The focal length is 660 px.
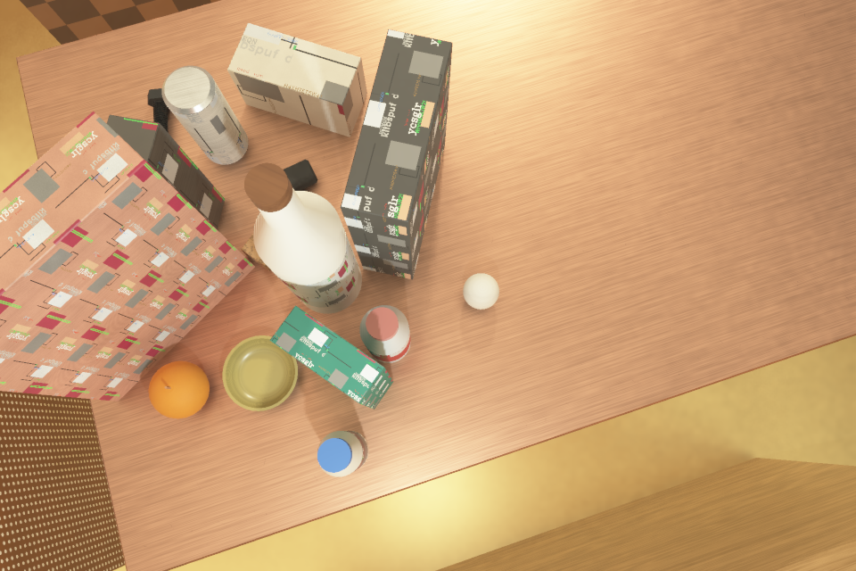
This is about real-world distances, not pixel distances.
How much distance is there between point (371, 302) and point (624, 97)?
1.291 ft

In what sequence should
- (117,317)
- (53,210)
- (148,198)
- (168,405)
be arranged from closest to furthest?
(53,210) → (148,198) → (117,317) → (168,405)

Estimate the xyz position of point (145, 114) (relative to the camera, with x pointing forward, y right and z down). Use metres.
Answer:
(0.785, -0.338, -0.205)

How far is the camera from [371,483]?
2.284 feet

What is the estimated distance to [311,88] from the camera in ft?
2.320

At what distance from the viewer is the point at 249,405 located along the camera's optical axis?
69.8 centimetres

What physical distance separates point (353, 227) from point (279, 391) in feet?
0.741

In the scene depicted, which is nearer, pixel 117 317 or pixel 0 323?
pixel 0 323

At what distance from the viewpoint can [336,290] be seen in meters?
0.646

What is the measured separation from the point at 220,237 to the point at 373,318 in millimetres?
166

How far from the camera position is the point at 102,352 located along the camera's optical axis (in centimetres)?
60.2

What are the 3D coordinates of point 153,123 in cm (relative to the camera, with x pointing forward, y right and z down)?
(57.3, -23.9, -14.1)

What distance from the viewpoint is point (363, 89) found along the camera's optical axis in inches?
30.25

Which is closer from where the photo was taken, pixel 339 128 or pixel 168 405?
pixel 168 405

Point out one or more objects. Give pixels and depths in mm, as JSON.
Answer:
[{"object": "box", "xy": [399, 153], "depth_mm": 549}, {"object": "bowl", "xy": [259, 374], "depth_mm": 716}]

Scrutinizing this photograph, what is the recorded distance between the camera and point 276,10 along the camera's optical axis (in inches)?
32.15

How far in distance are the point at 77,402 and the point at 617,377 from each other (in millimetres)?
1052

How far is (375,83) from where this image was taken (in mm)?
563
